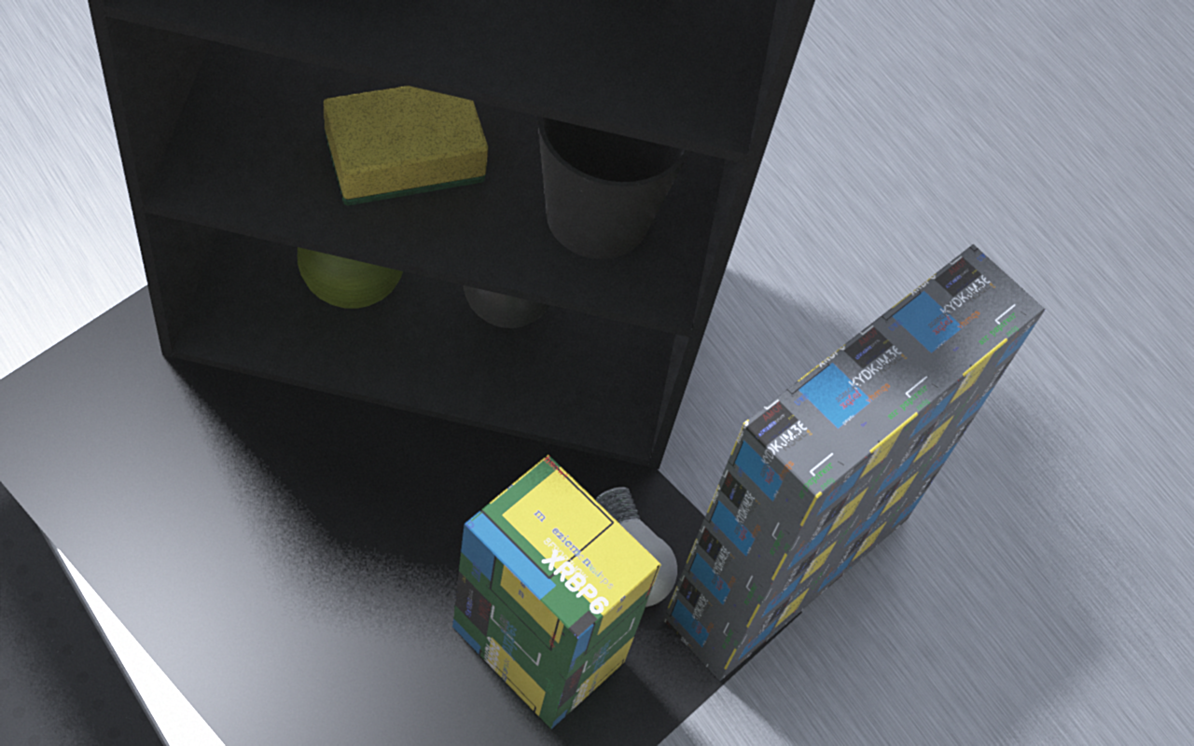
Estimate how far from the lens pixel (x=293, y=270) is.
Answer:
approx. 122.1 cm
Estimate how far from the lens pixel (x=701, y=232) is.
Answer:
approx. 106.3 cm
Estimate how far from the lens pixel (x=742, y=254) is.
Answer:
approx. 128.4 cm
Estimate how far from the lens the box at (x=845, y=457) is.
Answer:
approx. 88.3 cm
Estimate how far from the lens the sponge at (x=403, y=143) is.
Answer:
approx. 102.7 cm
